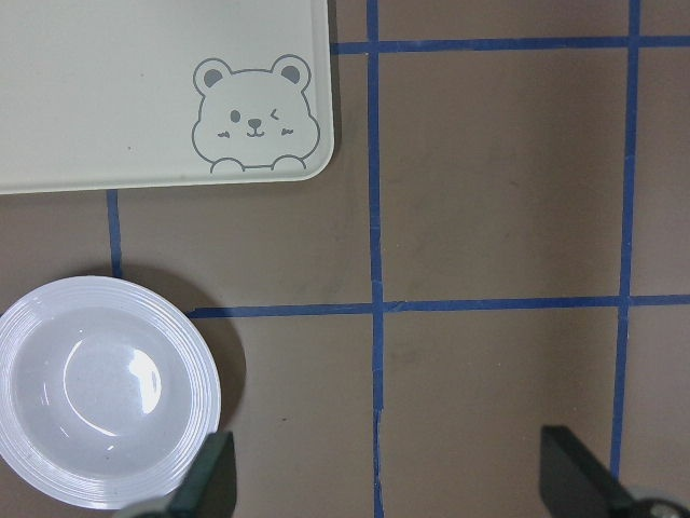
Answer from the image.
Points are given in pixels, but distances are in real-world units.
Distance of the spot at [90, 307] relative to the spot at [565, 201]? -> ~44.8 cm
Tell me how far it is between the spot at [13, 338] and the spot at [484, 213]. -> ~44.6 cm
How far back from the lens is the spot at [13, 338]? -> ~44.8 cm
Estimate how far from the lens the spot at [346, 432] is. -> ~49.3 cm
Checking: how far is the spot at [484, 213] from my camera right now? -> ~46.8 cm
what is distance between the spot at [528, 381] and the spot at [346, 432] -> ~18.6 cm
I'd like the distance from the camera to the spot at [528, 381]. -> ~48.9 cm
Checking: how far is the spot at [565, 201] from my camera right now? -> ~46.7 cm
